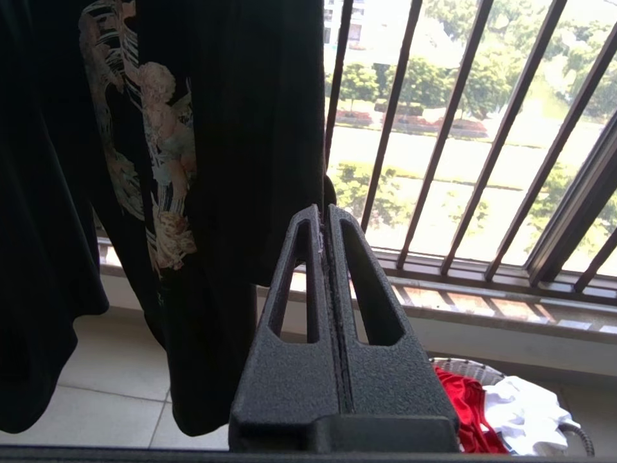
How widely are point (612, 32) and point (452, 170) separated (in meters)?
0.384

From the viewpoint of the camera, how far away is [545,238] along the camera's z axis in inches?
46.84

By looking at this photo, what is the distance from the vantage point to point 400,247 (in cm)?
122.4

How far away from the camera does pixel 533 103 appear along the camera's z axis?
92.6cm

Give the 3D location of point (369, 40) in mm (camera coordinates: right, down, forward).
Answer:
(121, -383, 856)

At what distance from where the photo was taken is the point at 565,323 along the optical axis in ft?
3.859

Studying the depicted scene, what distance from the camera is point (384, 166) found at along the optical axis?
3.432 feet

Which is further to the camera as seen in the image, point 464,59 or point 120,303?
point 120,303

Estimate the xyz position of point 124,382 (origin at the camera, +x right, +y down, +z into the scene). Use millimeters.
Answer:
(-532, 434, 1184)

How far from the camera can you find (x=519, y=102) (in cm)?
91.5

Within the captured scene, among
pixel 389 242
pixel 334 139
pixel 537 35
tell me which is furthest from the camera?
pixel 389 242

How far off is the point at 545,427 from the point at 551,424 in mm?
13

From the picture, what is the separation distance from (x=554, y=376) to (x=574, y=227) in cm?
51.8

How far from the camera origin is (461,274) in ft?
3.939

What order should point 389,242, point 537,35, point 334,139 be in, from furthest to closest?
point 389,242, point 334,139, point 537,35

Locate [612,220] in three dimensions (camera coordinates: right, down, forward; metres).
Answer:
(0.768, -0.029, 1.114)

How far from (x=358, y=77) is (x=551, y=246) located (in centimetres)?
69.9

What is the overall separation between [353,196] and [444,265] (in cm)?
32.1

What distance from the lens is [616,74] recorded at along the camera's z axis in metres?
0.885

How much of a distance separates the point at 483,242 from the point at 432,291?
19.5cm

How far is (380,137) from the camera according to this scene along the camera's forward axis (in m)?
0.981

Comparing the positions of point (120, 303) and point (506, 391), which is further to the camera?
point (120, 303)

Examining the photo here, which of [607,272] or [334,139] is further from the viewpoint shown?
[607,272]
